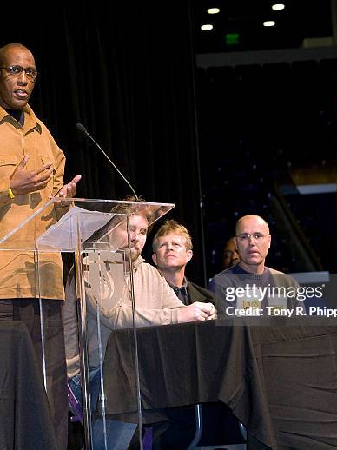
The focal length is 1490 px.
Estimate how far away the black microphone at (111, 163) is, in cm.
504.4
